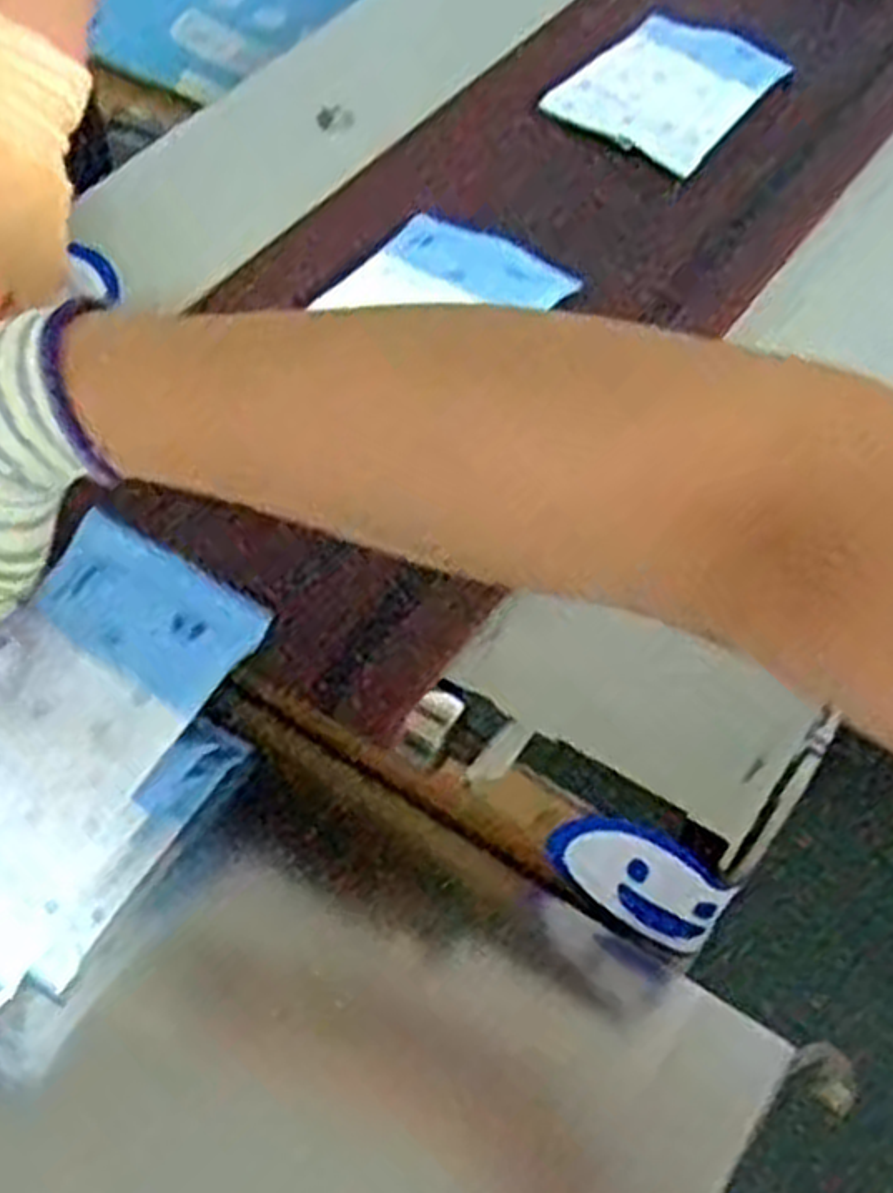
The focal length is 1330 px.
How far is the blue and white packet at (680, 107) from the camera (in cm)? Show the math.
Edge pixels: (539, 110), (791, 72)
Actual size ~ 13.4 cm
Size in pixels = sqrt((791 - 539)**2 + (110 - 72)**2) = 255 px
Depth = focal length * actual size / size in pixels = 1330 * 13.4 / 255 = 69.9 cm
